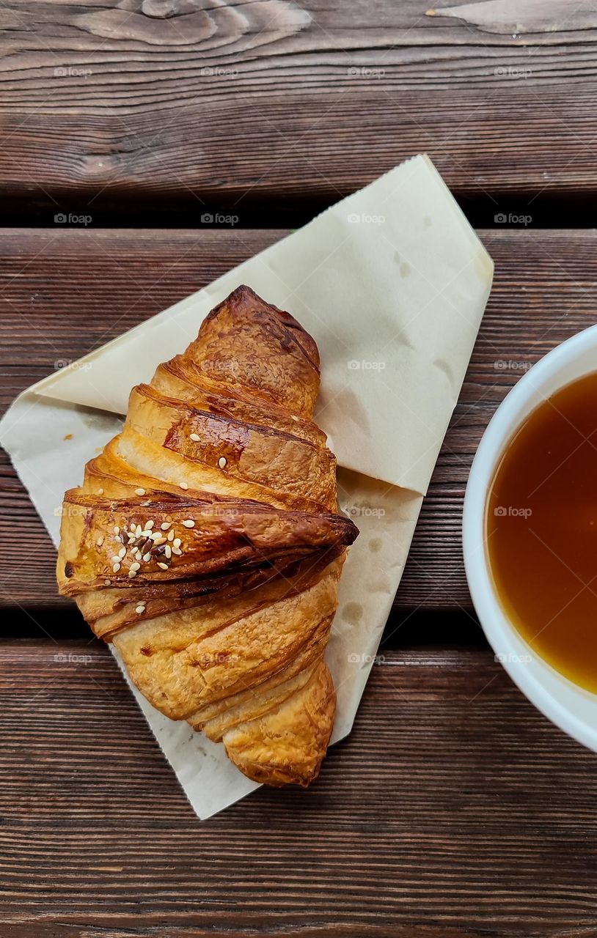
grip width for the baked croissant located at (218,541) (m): 0.084
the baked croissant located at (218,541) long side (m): 0.133
